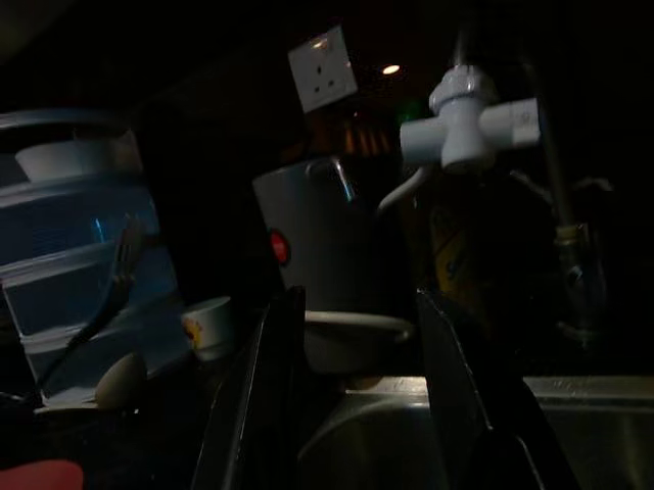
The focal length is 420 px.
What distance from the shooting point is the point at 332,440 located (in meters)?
0.42

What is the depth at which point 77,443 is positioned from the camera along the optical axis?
47.9cm

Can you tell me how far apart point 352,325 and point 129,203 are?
43.1cm

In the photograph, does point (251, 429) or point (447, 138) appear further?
point (447, 138)

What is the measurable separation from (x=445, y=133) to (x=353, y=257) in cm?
21.5

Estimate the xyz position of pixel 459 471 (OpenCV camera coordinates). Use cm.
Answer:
(2.4, 4.2, 7.2)

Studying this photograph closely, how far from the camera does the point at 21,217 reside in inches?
23.46

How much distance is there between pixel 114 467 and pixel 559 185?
50.1 centimetres

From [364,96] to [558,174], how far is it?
25.0 cm

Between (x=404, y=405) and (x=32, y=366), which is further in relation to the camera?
(x=32, y=366)

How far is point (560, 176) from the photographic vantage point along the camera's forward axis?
0.38m

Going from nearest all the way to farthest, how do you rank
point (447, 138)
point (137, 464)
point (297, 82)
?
1. point (447, 138)
2. point (137, 464)
3. point (297, 82)

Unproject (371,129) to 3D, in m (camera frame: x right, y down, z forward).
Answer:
(0.059, -0.133, 0.526)

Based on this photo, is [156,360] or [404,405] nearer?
[404,405]

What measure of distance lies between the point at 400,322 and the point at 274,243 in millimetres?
165

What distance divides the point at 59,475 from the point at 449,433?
0.46m

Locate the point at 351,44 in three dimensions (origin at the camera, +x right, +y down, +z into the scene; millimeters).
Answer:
(33, -239, 524)

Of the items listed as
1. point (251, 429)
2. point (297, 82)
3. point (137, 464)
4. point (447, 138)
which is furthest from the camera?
point (297, 82)

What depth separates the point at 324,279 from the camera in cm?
45.6

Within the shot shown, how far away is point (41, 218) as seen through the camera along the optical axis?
0.60 metres

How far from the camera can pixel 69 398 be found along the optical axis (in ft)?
1.96

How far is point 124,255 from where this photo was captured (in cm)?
61.6

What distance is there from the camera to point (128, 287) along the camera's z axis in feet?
2.04
